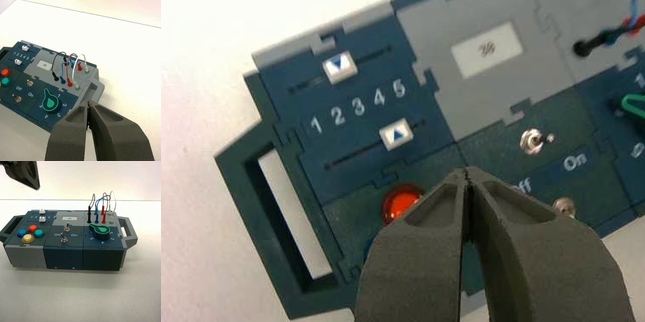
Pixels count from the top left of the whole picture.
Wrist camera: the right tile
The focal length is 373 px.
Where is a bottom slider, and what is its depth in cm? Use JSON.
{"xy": [397, 135], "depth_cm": 23.9}
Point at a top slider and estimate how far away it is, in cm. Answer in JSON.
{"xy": [340, 67], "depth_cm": 23.6}
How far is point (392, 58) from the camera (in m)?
0.257
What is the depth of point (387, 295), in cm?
6.9
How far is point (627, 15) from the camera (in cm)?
28.2
